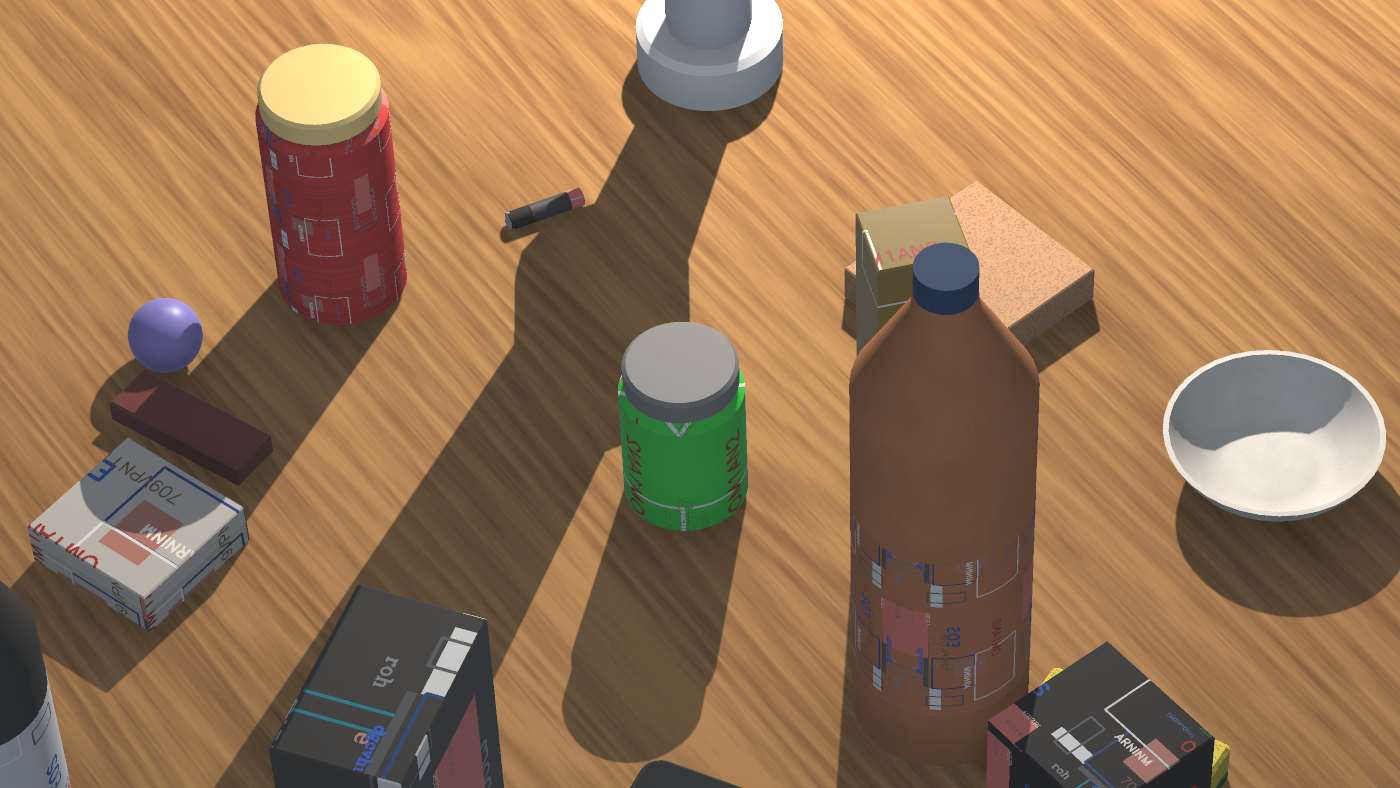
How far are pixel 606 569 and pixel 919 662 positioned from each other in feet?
0.714

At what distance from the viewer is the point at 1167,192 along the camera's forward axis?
8.304ft

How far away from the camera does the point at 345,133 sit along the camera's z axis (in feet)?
7.797

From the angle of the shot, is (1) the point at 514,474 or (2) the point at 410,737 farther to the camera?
(1) the point at 514,474

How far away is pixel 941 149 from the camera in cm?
255.9

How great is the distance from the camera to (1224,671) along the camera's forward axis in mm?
2305

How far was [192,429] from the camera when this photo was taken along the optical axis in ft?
7.925

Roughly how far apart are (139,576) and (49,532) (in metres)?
0.057

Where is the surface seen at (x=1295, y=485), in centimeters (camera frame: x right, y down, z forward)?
(30.8, 4.7, 238.1)

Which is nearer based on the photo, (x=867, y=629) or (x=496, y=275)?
(x=867, y=629)

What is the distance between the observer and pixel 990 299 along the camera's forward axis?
2.449 meters

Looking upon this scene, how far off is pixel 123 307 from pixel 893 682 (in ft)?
1.702

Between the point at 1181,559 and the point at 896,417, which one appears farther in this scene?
the point at 1181,559

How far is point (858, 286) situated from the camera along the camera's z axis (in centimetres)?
227.9

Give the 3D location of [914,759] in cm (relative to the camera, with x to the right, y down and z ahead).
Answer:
(10.6, 18.0, 227.1)

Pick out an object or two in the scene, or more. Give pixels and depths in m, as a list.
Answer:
- box (139, 534): 2.351 m

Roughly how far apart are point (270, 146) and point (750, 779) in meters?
0.421

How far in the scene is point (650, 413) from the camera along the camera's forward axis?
91.06 inches
